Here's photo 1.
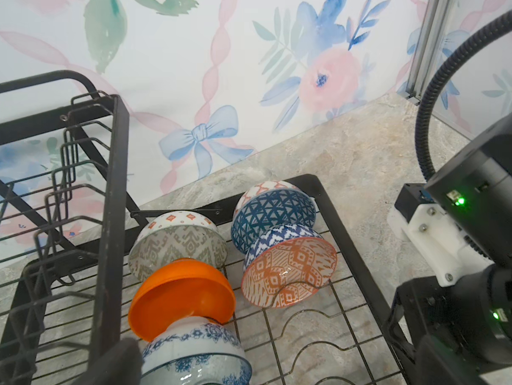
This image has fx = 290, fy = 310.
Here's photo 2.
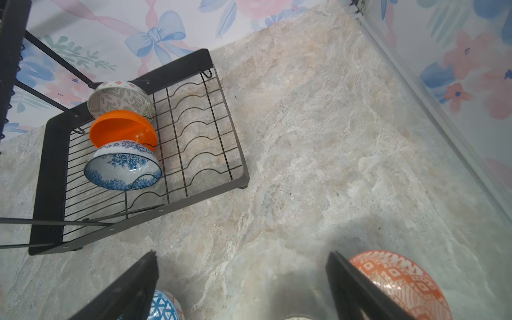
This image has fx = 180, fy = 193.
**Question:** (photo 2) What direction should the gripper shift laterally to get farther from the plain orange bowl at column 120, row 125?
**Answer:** right

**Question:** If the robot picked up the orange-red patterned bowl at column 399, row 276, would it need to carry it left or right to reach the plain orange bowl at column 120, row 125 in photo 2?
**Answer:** left

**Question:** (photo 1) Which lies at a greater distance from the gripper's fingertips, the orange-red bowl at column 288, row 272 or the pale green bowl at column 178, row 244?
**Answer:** the pale green bowl

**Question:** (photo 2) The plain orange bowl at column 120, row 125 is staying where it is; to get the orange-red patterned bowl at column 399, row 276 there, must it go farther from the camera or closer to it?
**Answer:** farther

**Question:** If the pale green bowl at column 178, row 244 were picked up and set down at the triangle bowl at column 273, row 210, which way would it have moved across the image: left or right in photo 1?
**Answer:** right

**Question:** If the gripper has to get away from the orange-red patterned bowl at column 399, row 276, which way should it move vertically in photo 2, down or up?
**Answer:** up

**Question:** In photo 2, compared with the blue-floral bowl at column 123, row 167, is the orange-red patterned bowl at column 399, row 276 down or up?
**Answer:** down

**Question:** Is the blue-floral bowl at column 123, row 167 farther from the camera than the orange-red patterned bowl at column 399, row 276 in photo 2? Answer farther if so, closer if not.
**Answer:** farther

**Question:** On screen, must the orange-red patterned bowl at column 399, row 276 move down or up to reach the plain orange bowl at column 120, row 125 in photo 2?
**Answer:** up

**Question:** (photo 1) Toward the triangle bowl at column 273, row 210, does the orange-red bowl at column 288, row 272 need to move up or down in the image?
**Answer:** up

